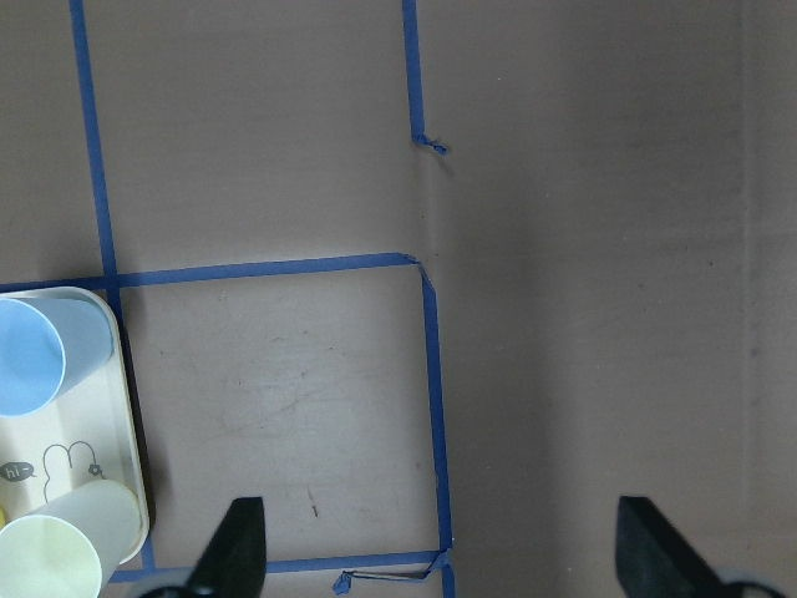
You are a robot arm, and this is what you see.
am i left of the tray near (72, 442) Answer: no
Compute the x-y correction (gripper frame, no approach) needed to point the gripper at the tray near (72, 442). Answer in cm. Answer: Aligning the claw with the tray near (72, 442) in the gripper frame takes 27.2 centimetres to the left and 8.5 centimetres down.
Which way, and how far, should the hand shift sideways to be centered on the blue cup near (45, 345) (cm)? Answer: 28.2 centimetres to the left to line up with the blue cup near (45, 345).
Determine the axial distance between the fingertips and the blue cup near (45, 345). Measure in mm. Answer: Looks like 275 millimetres.
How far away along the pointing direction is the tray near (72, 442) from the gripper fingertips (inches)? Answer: 11.3 inches more.
